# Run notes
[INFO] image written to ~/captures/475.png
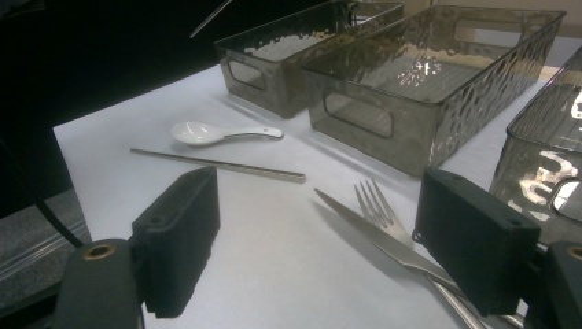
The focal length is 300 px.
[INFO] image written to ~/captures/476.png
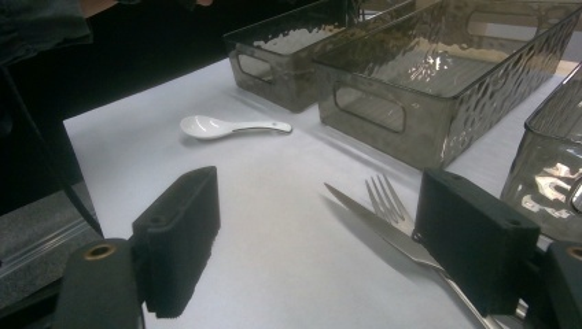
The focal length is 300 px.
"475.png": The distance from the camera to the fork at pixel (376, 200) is 25 cm.
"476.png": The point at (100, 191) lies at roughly 32 cm from the camera.
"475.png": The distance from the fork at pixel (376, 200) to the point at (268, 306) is 12 cm.
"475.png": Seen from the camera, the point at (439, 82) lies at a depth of 40 cm.
